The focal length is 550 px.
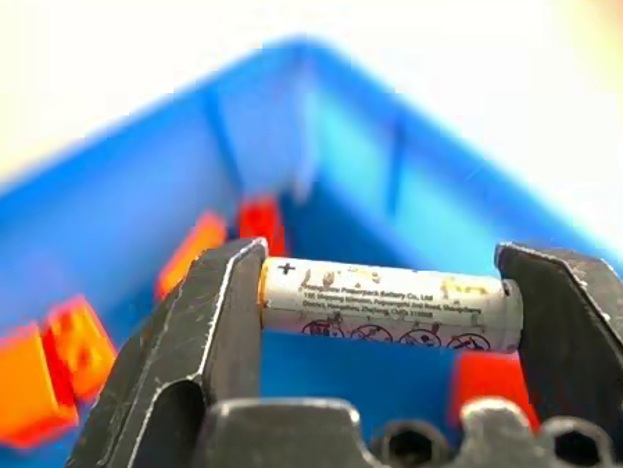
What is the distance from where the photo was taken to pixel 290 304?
0.315 feet

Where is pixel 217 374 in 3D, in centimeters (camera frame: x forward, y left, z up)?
(6.5, 1.1, -1.7)

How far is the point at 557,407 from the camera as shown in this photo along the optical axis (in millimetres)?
73

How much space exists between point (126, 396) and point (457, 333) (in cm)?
5.2

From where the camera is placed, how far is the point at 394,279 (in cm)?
9.9

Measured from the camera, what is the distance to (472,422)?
5.9cm

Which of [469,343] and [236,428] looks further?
[469,343]

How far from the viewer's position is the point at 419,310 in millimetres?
92

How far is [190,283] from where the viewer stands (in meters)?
0.084

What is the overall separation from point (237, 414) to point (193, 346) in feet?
0.037

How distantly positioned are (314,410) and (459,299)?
0.133 feet

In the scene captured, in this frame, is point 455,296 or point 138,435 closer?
point 138,435

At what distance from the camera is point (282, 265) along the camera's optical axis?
0.334ft

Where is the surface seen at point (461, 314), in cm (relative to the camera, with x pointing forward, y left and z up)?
(8.8, -2.5, -1.3)

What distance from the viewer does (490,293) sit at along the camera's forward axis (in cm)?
9.0

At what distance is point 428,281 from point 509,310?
18mm

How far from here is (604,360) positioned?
0.204 feet

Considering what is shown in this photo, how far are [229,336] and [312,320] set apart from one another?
0.082ft

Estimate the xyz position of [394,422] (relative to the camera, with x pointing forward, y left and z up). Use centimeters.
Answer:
(6.1, -1.0, -2.2)

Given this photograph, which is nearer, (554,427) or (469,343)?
(554,427)
